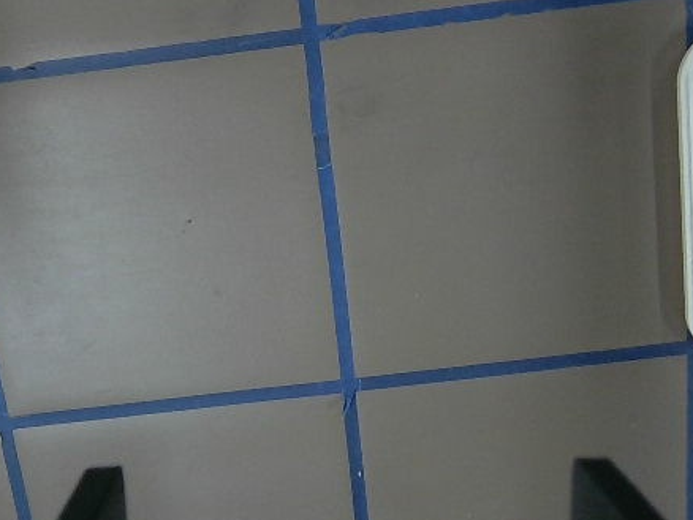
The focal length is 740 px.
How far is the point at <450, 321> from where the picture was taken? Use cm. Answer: Approximately 51.0 centimeters.
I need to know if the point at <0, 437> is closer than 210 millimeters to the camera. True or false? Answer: false
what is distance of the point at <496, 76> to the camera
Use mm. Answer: The point at <496, 76> sits about 466 millimeters away.
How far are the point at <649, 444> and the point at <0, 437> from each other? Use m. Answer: About 0.458 meters, straight-line.
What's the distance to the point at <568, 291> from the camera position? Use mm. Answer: Approximately 509 millimeters.
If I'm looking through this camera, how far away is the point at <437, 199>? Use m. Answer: About 0.485 meters.
